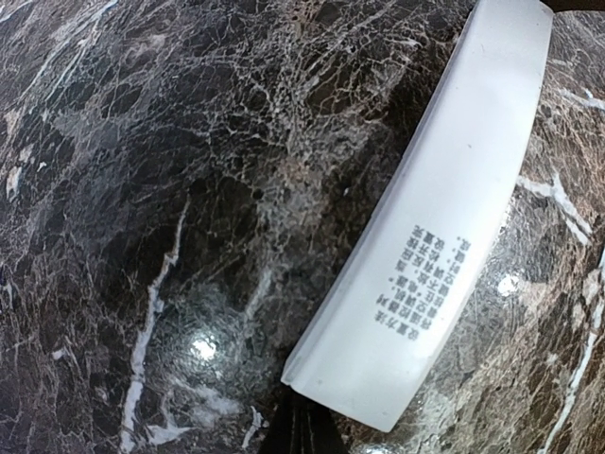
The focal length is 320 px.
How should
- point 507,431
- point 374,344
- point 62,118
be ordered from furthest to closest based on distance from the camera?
point 62,118 > point 507,431 > point 374,344

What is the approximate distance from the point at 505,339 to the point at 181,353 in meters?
0.112

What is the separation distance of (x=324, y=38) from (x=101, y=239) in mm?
111

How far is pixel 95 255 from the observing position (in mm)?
106

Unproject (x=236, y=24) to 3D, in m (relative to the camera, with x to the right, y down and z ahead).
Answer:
(-0.023, -0.080, 0.109)

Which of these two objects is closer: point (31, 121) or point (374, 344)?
point (374, 344)

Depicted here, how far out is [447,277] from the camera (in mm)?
68

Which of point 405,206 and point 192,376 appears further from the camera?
point 192,376

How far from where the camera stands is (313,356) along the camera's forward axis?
7.0 cm

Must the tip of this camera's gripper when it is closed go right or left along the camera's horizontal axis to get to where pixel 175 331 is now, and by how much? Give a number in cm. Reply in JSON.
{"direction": "left", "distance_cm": 4.3}

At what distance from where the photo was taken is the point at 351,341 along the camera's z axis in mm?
69

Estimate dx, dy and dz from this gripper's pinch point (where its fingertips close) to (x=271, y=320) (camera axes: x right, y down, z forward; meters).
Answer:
(-0.010, -0.025, 0.007)

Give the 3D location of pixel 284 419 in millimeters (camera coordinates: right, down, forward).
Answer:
(-3, 48, 72)

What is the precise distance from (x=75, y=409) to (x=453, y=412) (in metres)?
0.150

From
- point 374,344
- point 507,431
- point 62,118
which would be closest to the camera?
point 374,344

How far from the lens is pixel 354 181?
0.331ft

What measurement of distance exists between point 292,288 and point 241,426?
5.3 cm

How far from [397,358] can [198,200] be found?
0.077 meters

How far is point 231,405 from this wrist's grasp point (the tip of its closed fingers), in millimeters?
25

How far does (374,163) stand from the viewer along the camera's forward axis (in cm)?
10.1

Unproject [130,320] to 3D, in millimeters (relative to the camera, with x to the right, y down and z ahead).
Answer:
(-58, 33, 103)

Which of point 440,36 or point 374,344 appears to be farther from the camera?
point 440,36

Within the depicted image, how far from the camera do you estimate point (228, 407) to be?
0.098 metres

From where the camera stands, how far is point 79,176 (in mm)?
109

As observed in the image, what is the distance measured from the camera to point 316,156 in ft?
0.336

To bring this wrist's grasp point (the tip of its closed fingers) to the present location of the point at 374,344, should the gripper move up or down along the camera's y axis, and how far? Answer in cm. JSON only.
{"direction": "up", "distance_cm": 2.8}

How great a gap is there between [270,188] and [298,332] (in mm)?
46
